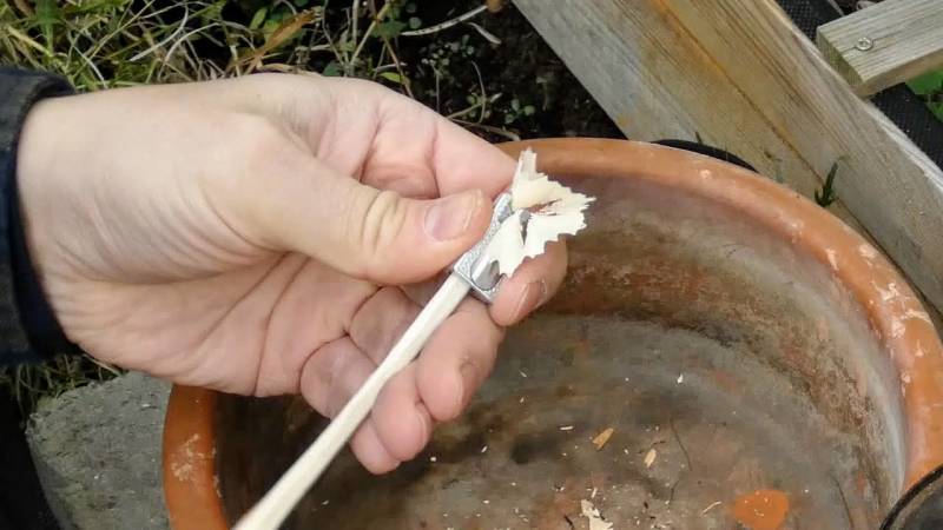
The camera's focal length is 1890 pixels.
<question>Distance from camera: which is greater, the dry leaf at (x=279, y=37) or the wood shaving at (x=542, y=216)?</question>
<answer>the dry leaf</answer>
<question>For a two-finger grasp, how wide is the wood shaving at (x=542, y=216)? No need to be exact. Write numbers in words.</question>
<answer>two centimetres</answer>
